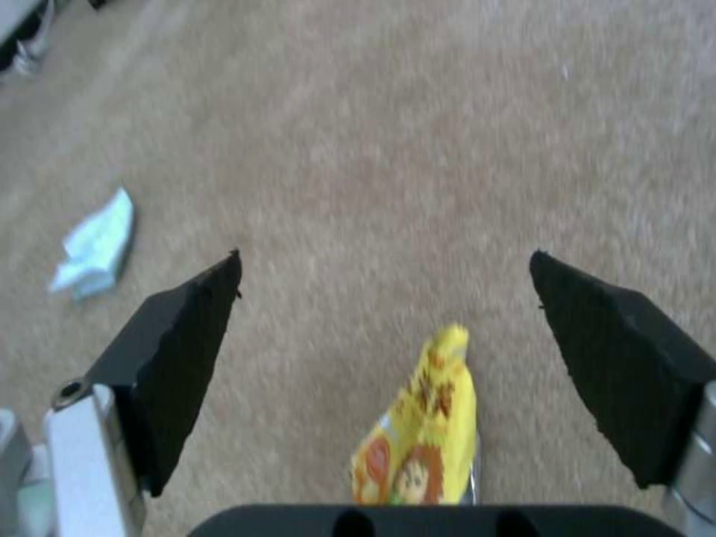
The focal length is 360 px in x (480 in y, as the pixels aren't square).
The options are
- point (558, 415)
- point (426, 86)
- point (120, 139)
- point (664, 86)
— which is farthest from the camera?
point (120, 139)

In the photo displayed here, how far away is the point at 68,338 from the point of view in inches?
16.45

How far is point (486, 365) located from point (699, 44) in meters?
0.272

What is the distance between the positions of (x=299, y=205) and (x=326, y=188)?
0.104 ft

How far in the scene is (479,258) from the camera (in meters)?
0.282

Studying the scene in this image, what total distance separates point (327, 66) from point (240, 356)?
31.4 cm

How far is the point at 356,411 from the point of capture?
0.265 metres

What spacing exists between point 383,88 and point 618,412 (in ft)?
1.251

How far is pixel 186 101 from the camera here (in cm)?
59.6

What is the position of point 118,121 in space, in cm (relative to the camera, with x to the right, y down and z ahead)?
(-43.9, -19.9, 65.9)

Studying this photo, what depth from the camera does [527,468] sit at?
212 mm

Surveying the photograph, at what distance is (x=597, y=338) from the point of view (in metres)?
0.093

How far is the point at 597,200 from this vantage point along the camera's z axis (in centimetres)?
26.8

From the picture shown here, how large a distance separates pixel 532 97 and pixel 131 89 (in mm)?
727

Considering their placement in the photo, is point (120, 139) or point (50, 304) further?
point (120, 139)

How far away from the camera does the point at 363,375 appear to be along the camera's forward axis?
0.903 feet

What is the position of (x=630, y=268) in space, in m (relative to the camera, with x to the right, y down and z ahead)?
(0.181, 0.001, 0.239)

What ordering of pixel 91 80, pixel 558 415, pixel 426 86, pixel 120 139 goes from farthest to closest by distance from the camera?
pixel 91 80 → pixel 120 139 → pixel 426 86 → pixel 558 415

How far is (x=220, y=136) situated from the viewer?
0.506m

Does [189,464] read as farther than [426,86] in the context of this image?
No

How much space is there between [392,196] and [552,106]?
6.06 inches

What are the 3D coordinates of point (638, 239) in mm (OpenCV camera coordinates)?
(191, -14, 245)

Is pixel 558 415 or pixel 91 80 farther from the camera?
pixel 91 80
